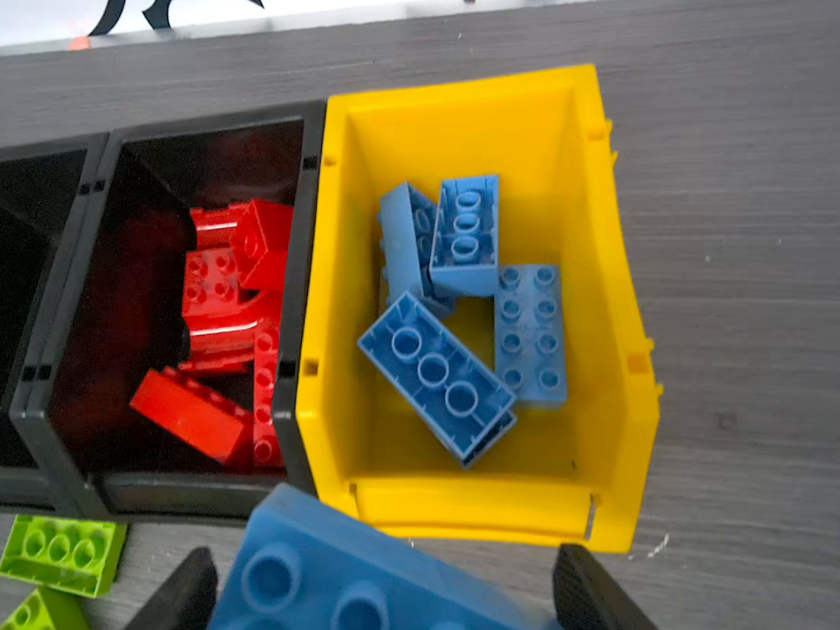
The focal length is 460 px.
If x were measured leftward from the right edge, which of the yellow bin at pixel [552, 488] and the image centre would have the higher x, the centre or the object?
the centre
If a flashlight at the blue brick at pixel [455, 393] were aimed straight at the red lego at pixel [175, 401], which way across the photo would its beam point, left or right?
left
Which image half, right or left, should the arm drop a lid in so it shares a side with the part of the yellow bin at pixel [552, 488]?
right
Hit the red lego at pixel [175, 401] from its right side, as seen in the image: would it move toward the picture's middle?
no
